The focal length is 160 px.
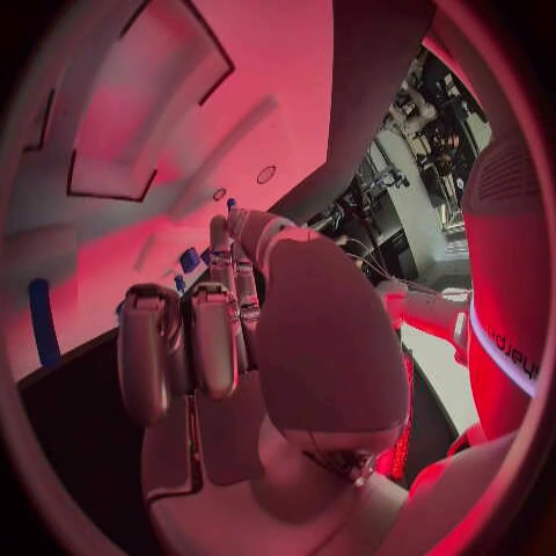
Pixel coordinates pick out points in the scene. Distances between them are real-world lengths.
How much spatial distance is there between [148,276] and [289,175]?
20.5 centimetres

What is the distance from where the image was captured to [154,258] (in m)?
0.136

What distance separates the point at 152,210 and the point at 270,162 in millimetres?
108

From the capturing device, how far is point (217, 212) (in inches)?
5.81

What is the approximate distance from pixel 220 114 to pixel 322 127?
0.120 m

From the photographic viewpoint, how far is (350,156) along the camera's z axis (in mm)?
259

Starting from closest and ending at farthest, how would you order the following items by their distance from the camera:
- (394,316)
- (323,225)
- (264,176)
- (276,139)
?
(276,139) → (264,176) → (394,316) → (323,225)

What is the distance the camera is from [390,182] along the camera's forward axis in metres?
1.250

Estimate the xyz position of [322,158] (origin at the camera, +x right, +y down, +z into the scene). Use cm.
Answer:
(7.3, -14.3, 20.0)

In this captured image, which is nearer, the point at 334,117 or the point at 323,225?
the point at 334,117

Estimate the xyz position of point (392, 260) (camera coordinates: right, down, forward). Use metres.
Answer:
(2.094, -0.244, 2.289)

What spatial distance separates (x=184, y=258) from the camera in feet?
0.549

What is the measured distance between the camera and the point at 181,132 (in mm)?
60

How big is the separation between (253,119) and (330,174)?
0.264m

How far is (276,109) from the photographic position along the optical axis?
8.4 cm

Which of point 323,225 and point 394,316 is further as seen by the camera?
point 323,225

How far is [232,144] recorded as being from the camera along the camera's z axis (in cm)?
8.8

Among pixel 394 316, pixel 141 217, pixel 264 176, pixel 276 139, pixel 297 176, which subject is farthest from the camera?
pixel 394 316

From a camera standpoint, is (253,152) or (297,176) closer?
(253,152)

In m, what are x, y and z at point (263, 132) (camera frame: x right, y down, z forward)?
(-0.008, -0.085, 0.095)

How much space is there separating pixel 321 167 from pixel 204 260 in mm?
220

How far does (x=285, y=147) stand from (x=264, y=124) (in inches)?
1.80

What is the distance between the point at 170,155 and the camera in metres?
0.066
